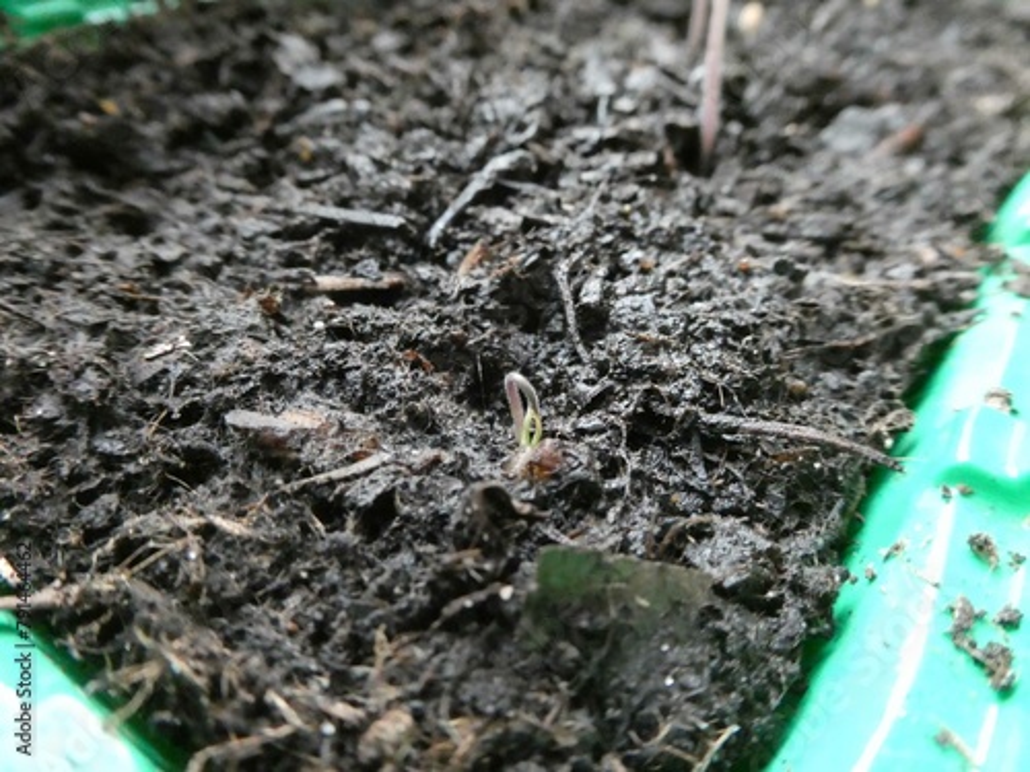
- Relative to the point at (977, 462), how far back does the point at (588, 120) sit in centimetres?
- Roughly 4.4 cm.
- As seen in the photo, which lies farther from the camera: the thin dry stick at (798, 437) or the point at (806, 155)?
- It would be the point at (806, 155).
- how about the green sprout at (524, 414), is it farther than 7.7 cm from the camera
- yes
